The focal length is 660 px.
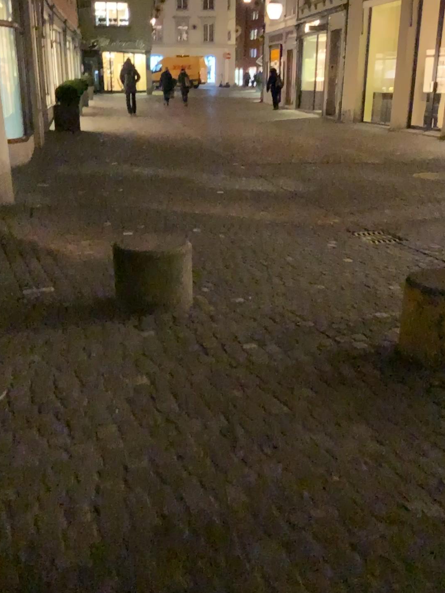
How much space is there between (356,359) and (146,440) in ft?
4.24

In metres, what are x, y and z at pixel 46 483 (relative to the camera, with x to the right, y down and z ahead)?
(-0.61, 0.65, 2.27)

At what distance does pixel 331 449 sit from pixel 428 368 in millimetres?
998

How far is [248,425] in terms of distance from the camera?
2672mm

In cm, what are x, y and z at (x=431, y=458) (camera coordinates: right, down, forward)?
(78, 61, 243)

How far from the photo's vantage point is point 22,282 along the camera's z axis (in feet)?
15.3

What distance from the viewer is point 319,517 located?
2.05 meters

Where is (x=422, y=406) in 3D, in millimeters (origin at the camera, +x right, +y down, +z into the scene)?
(877, 483, 2863)

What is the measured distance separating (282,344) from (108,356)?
0.92 m

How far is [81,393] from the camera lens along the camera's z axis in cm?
296

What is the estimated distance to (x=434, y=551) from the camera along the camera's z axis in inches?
75.0

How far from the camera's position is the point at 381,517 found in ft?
6.78

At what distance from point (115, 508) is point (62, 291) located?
2522mm

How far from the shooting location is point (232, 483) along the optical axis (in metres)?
2.25

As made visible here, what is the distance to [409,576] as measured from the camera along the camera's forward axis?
180 cm

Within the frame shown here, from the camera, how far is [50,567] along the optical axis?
73.3 inches

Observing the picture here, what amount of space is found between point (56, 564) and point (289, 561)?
0.67m
